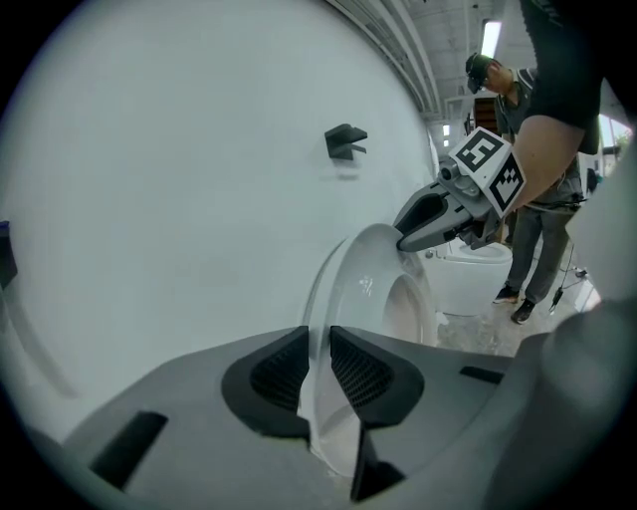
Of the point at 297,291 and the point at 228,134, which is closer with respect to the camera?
the point at 228,134

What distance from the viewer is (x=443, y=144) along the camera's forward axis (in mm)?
3728

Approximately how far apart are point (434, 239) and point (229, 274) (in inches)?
15.54

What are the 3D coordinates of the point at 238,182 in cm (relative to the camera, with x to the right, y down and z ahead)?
(-19.0, -16.9, 31.4)

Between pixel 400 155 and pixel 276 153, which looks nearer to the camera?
pixel 276 153

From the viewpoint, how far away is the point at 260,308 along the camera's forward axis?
15.11 inches

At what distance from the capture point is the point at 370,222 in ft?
2.483

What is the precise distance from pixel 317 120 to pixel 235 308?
2.197ft

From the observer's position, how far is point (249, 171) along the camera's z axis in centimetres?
32.8

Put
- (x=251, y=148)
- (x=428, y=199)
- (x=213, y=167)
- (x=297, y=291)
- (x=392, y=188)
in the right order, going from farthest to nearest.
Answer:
(x=392, y=188)
(x=297, y=291)
(x=251, y=148)
(x=213, y=167)
(x=428, y=199)

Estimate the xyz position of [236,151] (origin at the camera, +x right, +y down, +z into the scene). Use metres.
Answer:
(-0.198, -0.246, 0.296)

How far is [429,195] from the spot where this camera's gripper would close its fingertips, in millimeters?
225

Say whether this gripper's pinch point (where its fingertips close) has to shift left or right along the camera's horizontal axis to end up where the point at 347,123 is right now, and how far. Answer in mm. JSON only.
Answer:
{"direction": "right", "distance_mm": 129}

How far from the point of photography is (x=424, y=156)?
6.594 ft

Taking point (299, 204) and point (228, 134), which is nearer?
point (228, 134)

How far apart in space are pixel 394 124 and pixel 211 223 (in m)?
1.596

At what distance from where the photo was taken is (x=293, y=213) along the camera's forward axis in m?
0.432

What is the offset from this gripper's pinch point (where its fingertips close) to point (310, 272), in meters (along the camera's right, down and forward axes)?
(-0.036, 0.008, 0.388)

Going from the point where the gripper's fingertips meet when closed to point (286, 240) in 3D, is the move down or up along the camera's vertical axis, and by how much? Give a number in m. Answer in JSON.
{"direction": "up", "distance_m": 0.092}

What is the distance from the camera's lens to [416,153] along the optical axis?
1558mm

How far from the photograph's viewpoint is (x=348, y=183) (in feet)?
1.980

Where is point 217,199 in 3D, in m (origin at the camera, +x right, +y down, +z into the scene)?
(-0.224, -0.121, 0.288)

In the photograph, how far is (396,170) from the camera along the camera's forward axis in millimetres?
1016

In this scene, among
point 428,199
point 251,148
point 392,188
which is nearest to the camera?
point 428,199

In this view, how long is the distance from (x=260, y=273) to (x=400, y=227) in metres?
0.337

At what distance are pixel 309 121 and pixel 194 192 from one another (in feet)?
1.443

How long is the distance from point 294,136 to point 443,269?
1.002 m
